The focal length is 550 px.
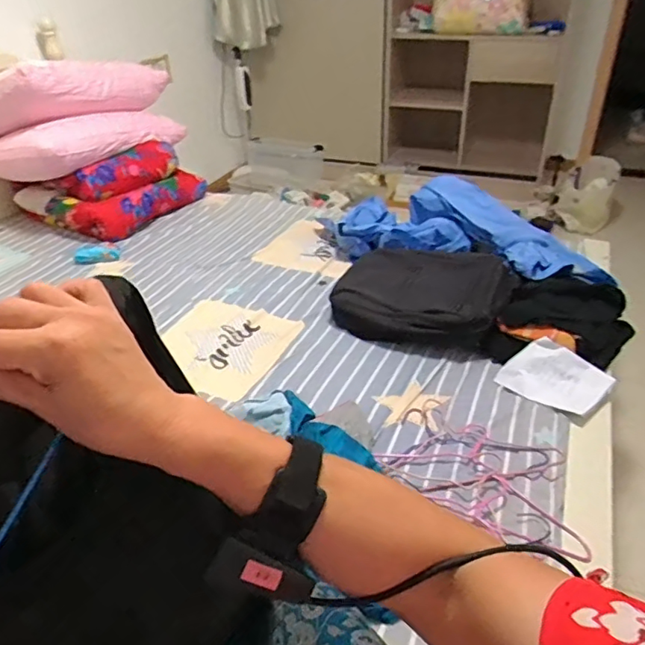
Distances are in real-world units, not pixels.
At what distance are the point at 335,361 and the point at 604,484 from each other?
666 millimetres

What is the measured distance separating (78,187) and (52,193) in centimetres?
11.2

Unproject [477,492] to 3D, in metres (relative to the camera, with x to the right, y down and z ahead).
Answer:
(0.276, 0.302, 0.971)

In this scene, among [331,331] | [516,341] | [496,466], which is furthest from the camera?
[331,331]

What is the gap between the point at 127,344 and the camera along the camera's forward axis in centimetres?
33.4

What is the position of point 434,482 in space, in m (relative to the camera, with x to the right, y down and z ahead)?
(0.203, 0.291, 0.992)

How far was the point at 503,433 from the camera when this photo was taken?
3.465ft

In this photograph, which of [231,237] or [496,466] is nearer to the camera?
[496,466]

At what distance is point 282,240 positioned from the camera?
1.84m

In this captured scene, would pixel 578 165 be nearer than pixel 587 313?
No

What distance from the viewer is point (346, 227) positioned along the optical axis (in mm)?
1651

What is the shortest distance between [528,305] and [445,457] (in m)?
0.44

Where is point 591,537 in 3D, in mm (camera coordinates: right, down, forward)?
(585, 466, 1184)

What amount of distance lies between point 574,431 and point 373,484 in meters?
0.89

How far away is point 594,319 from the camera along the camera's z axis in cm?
126.9

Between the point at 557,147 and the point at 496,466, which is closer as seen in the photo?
the point at 496,466

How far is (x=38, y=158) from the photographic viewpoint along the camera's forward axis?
1.75 metres

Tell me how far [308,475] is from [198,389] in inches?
37.79

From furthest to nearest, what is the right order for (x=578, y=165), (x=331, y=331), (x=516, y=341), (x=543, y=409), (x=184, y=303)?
(x=578, y=165), (x=184, y=303), (x=331, y=331), (x=516, y=341), (x=543, y=409)

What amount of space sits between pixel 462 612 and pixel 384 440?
0.76m

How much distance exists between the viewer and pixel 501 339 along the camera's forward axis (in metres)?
1.25

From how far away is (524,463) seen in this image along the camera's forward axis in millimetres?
1025

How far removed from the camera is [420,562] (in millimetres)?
341
